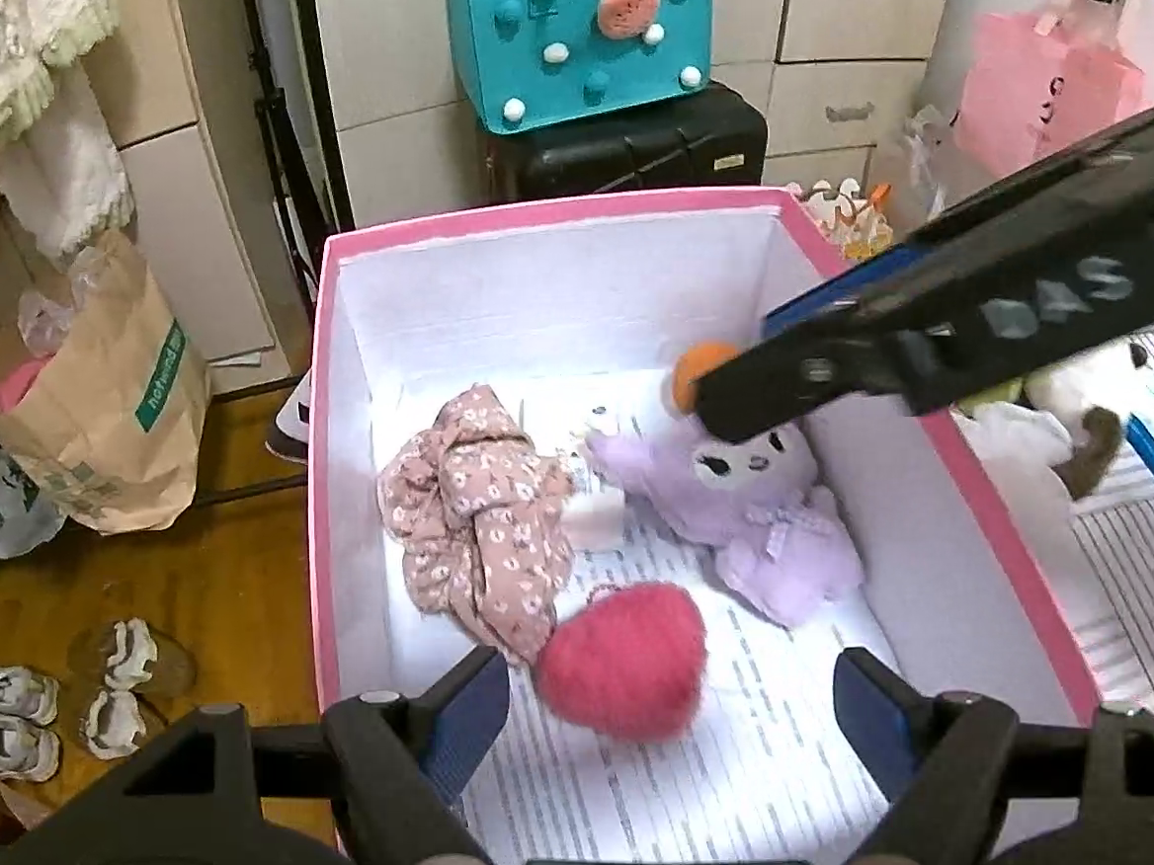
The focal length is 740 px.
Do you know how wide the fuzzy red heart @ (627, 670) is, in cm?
roughly 5.9cm
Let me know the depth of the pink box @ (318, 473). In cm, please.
roughly 19.9cm
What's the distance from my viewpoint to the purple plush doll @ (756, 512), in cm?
roughly 28.6cm
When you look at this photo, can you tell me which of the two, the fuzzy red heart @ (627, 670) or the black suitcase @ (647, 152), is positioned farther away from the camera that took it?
the black suitcase
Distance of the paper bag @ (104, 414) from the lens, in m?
roughly 0.694m
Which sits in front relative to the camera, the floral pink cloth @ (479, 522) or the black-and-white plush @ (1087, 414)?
the floral pink cloth
